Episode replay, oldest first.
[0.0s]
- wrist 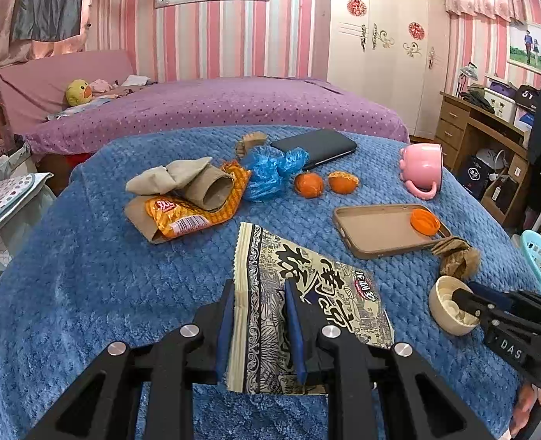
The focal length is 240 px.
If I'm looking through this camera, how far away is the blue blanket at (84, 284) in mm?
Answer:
157mm.
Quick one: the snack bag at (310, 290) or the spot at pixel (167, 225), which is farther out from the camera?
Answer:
The spot at pixel (167, 225).
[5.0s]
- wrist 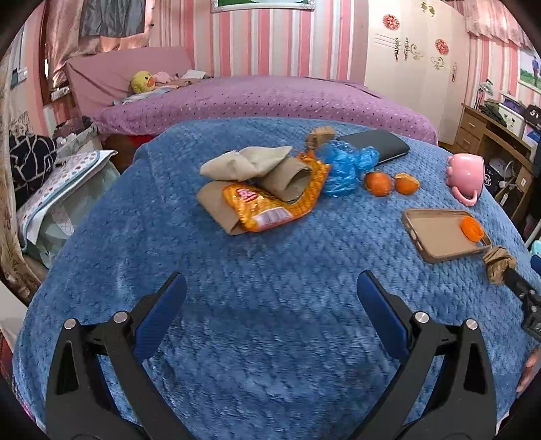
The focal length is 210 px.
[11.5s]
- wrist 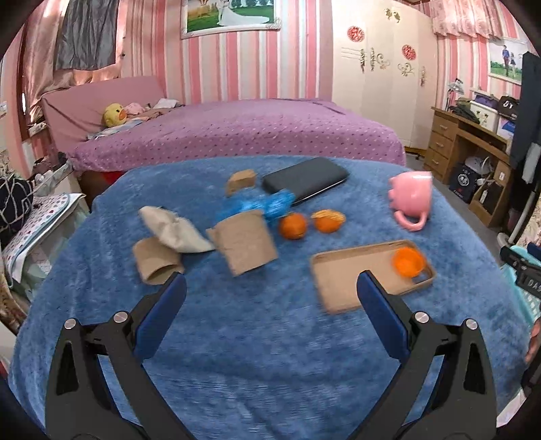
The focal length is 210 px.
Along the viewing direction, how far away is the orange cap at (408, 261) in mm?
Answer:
203mm.
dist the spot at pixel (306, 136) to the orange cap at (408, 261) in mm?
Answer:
822mm.
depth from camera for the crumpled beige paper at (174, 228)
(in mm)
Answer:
212mm.
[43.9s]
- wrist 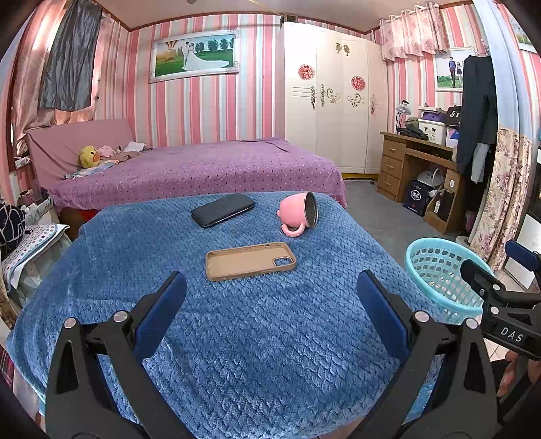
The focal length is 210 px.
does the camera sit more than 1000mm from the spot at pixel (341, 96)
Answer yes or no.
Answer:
Yes.
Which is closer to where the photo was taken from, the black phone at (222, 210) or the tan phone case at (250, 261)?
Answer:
The tan phone case.
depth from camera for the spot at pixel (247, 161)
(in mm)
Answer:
1200mm.
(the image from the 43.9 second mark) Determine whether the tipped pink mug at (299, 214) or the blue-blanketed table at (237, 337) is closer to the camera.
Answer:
The blue-blanketed table.
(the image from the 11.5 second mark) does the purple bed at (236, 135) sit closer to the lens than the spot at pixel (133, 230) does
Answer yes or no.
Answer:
No.
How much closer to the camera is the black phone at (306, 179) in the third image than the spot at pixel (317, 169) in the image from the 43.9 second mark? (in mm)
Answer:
822mm.
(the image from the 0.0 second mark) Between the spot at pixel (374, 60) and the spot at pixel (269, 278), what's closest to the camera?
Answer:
The spot at pixel (269, 278).
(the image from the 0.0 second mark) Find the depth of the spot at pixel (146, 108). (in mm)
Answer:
904mm.
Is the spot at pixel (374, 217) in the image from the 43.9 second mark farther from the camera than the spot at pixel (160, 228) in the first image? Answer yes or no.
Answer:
Yes.
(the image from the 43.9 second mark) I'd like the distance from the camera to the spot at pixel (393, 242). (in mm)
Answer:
1294mm.
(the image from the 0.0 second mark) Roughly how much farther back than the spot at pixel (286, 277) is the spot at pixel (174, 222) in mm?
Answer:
67mm.
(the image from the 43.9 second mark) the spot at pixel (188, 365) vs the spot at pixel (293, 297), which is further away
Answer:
The spot at pixel (293, 297).
